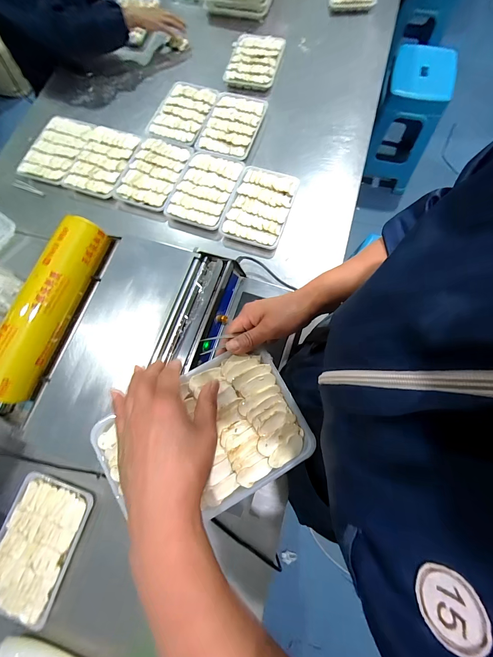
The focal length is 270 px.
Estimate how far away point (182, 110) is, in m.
0.794
